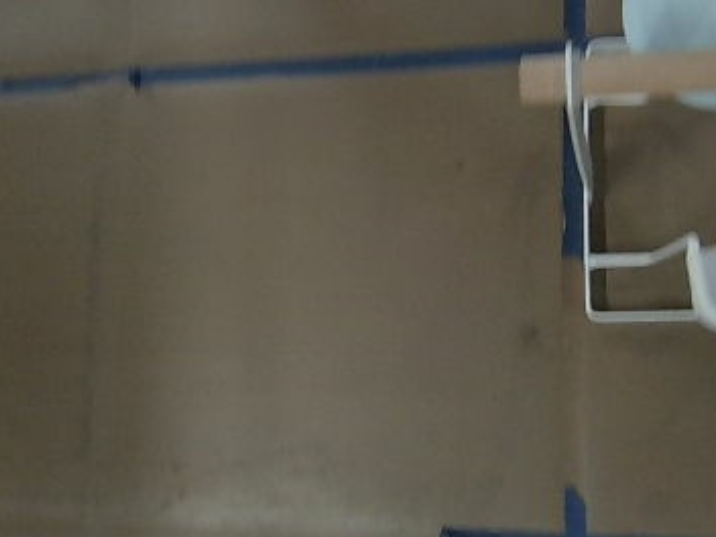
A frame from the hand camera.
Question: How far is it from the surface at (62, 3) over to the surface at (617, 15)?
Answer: 0.303 m.

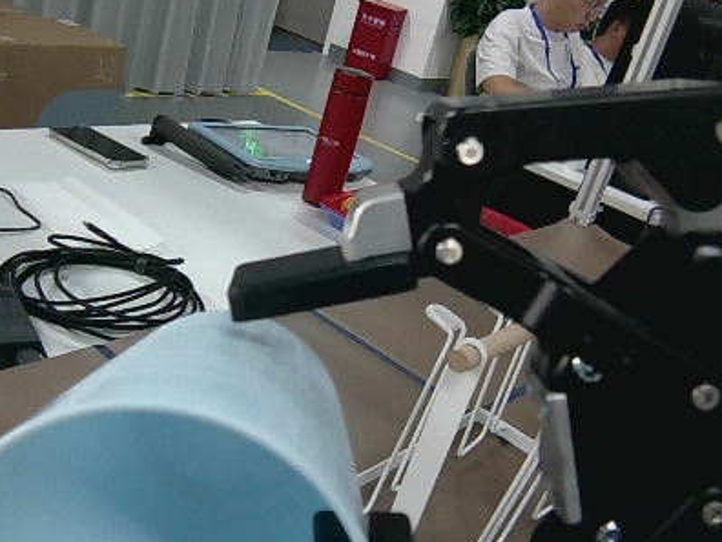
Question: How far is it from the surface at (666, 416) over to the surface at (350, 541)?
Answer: 0.070 m.

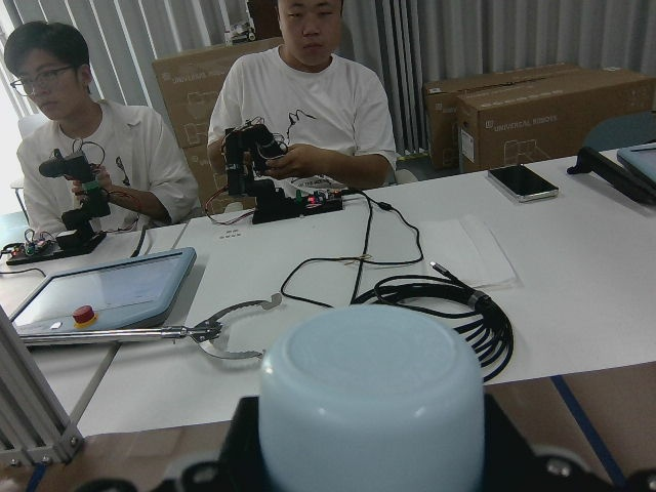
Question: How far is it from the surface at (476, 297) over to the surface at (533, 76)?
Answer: 2.657 m.

